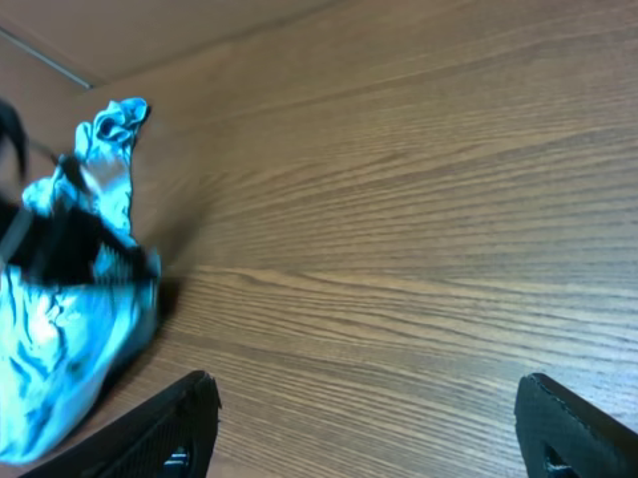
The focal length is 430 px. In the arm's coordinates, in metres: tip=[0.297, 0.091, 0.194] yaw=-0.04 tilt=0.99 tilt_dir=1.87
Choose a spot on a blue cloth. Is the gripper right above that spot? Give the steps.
Blue cloth: pixel (64, 332)
Where the gripper would land: (521, 437)
Offset right in the picture ≈ -0.380 m
Offset up in the picture ≈ 0.089 m
Picture right, in the arm's axes = (cos(yaw), sin(yaw)) = (cos(-0.04), sin(-0.04)) = (0.999, -0.040)
Picture up, in the arm's axes = (-sin(yaw), cos(yaw)) = (0.040, 0.999)
Move = offset right * picture right + offset up * picture up = -0.380 * (0.999, -0.040) + 0.089 * (0.040, 0.999) = (-0.376, 0.104) m
New position = tip + move = (0.297, 0.091) + (-0.376, 0.104) = (-0.079, 0.195) m
Length of the move = sqrt((-0.376)^2 + 0.104^2) = 0.390 m
Lined up (within 0.02 m)? 0.390 >= 0.02, so no
